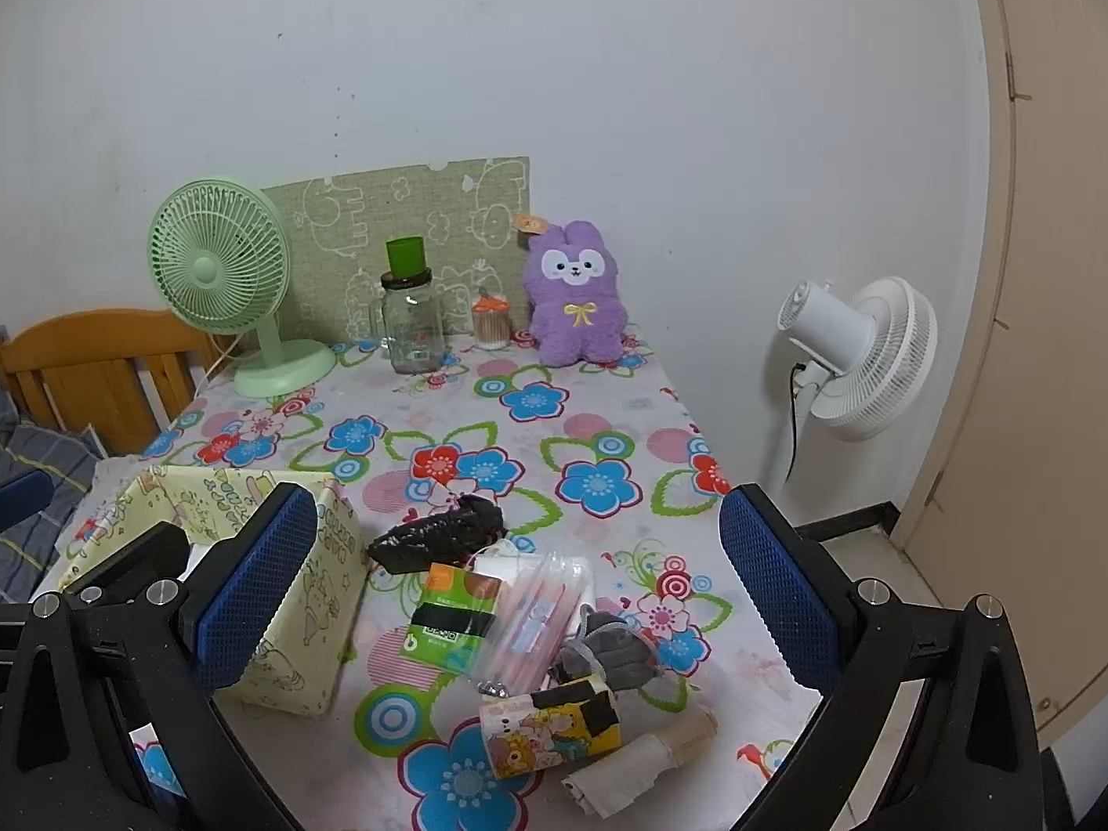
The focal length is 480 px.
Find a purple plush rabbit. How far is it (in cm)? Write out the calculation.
Position in the image: (572, 274)
Endpoints: (532, 300), (616, 288)
Apparent size = sqrt((616 - 532)^2 + (300 - 288)^2) = 85 px
True size: about 12.3 cm
Distance from the camera = focal length * true size / apparent size = 480 * 12.3 / 85 = 69.5 cm
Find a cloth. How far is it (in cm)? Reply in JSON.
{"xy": [594, 461], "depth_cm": 47.9}
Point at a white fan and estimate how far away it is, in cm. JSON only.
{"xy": [873, 348], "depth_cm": 61.5}
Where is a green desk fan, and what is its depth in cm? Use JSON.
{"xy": [219, 260], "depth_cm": 51.6}
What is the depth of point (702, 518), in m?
0.39
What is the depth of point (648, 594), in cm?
32.4
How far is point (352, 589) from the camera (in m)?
0.31
